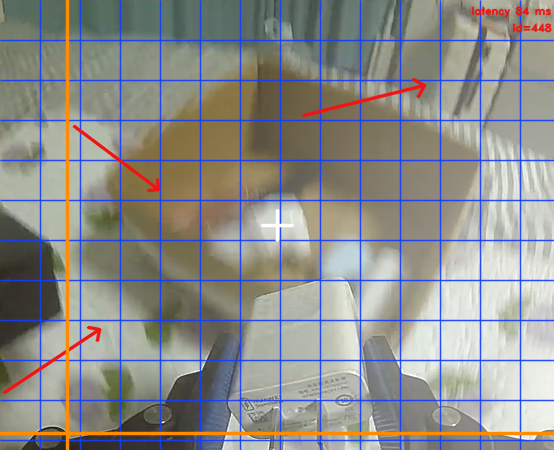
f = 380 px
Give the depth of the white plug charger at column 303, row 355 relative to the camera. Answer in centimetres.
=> The white plug charger at column 303, row 355 lies at roughly 9.8 centimetres from the camera.
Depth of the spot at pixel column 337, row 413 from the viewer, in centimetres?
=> The distance from the camera to the spot at pixel column 337, row 413 is 9.2 centimetres.
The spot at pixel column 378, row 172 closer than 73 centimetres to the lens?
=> Yes.
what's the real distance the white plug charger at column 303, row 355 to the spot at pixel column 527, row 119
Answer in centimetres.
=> The spot at pixel column 527, row 119 lies at a distance from the white plug charger at column 303, row 355 of about 187.3 centimetres.
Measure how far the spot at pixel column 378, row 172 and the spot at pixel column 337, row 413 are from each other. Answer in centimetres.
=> From the spot at pixel column 378, row 172 to the spot at pixel column 337, row 413 it is 28.4 centimetres.
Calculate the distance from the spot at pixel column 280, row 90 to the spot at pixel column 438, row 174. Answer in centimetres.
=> The spot at pixel column 438, row 174 lies at a distance from the spot at pixel column 280, row 90 of about 16.4 centimetres.
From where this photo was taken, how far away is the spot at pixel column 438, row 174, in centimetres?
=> Looking through the camera, the spot at pixel column 438, row 174 is about 30.4 centimetres away.
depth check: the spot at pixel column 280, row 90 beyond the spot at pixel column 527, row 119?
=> No.
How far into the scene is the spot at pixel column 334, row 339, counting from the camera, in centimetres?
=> The depth of the spot at pixel column 334, row 339 is 10.1 centimetres.
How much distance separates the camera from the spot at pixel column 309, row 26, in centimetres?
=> The distance from the camera to the spot at pixel column 309, row 26 is 207.4 centimetres.
